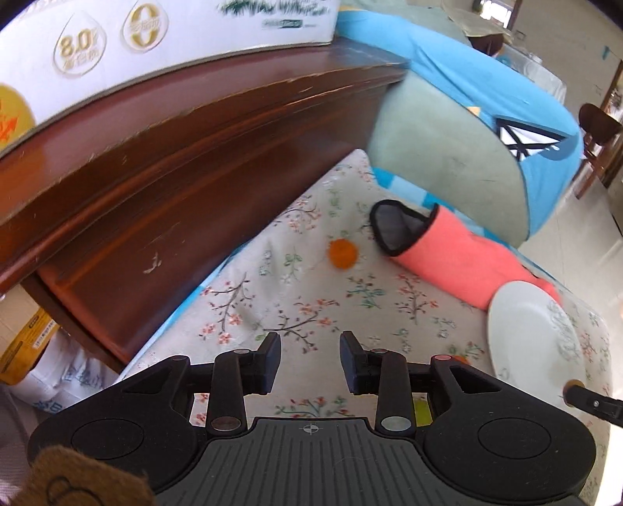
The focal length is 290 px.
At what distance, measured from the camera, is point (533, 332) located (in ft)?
0.92

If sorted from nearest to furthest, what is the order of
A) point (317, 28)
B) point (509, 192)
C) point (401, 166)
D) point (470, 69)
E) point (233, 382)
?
point (233, 382)
point (317, 28)
point (470, 69)
point (509, 192)
point (401, 166)

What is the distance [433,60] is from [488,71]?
0.08m

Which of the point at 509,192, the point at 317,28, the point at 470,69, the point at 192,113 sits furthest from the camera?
the point at 509,192

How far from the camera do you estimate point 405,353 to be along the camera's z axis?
9.73 inches

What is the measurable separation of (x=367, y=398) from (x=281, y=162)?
21.0 cm

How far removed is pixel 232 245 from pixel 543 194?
1.408 ft

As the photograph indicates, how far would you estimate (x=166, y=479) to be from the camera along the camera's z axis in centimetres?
3.9

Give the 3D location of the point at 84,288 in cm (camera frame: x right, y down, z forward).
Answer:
(-12.7, 1.1, 12.5)

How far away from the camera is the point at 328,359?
0.765 feet

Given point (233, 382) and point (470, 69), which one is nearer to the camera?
point (233, 382)

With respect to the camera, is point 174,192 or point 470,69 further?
point 470,69

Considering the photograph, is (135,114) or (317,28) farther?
(317,28)

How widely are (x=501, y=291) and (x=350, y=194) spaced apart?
0.719 feet

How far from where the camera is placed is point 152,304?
0.19 m

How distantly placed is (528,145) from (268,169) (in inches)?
13.97

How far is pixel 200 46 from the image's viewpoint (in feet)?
0.46

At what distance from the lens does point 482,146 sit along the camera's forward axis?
0.34m

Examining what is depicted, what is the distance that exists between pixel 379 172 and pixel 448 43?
0.23 meters

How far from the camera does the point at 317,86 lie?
18.2 cm

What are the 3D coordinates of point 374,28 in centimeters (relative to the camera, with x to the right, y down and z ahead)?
(9.3, -35.7, 31.5)

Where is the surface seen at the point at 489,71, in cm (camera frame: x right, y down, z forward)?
(23.9, -26.6, 26.9)

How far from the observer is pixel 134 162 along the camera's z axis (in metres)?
0.10
